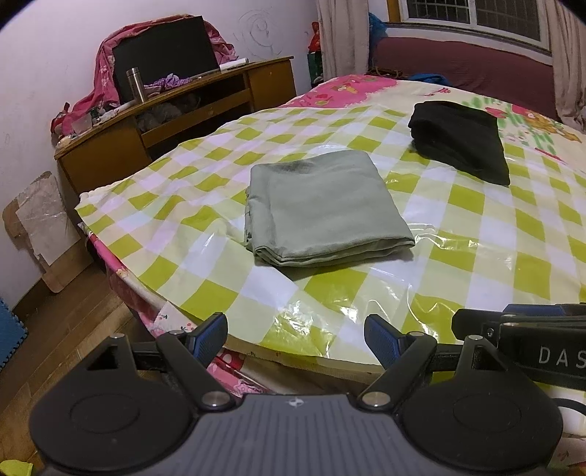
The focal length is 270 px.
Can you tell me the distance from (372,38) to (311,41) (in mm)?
570

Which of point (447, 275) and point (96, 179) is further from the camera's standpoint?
point (96, 179)

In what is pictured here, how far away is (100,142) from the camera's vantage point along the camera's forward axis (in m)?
0.844

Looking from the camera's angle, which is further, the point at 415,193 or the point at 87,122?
the point at 87,122

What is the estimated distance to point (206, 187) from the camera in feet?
1.650

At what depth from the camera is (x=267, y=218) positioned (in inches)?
13.81

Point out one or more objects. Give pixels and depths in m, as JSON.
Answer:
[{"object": "checked plastic sheet", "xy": [476, 234], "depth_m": 0.303}, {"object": "green pants", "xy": [322, 208], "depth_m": 0.360}, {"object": "bed", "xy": [344, 88], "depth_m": 1.003}]

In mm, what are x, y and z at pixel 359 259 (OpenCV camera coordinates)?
(72, 7, 309)

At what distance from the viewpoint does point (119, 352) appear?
0.239ft

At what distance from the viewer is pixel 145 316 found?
333 millimetres

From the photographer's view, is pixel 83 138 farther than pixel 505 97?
No

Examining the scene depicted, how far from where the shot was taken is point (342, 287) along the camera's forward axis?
286 mm

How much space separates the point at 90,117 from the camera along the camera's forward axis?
87.7 cm

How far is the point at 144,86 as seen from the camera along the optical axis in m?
1.044

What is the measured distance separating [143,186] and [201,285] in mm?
377

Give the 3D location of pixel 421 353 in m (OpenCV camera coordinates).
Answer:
(0.043, 0.034, 0.082)

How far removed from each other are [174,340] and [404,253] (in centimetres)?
27.9

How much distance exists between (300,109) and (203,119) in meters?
0.591
